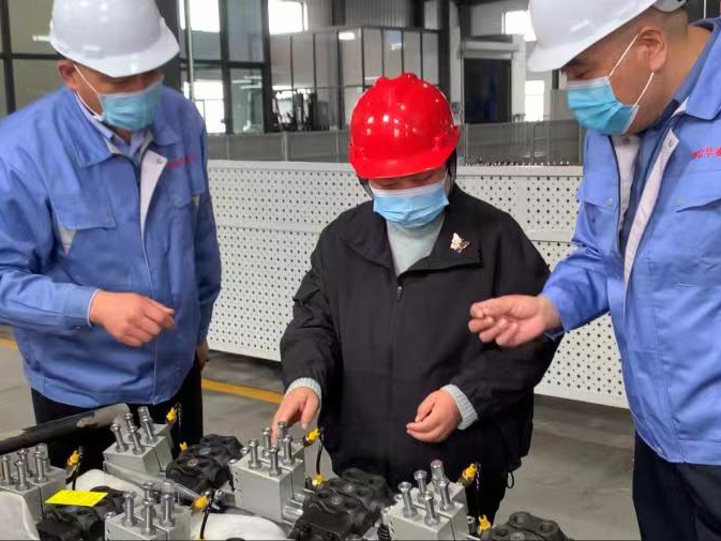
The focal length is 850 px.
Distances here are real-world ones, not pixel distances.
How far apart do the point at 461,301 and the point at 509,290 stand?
0.34ft

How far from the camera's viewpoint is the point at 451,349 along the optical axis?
1678 mm

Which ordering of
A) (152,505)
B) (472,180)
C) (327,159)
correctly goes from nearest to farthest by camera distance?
(152,505)
(472,180)
(327,159)

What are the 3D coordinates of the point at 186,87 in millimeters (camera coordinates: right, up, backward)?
(-2400, 2533, -11734)

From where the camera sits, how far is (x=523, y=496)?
3.56 m

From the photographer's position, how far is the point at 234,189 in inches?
197

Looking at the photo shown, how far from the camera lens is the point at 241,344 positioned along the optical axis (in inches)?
205

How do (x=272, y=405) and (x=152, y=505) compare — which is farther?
(x=272, y=405)

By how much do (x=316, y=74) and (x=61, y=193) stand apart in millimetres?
14049

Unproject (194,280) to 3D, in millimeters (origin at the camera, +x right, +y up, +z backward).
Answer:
(-405, -23, -2068)

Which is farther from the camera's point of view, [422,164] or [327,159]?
[327,159]

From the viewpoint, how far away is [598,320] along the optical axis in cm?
408

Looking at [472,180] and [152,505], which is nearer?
[152,505]

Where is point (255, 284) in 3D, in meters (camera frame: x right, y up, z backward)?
(-0.62, -0.08, -5.04)

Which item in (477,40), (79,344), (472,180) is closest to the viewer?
(79,344)

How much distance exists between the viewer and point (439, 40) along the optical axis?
1770 cm

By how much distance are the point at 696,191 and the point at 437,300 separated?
0.53m

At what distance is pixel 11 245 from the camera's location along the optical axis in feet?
5.84

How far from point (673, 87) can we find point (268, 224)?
11.9 ft

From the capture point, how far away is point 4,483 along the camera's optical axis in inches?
59.8

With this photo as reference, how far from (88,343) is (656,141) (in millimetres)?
1274

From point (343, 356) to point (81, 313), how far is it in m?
0.54

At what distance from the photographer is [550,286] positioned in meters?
1.67
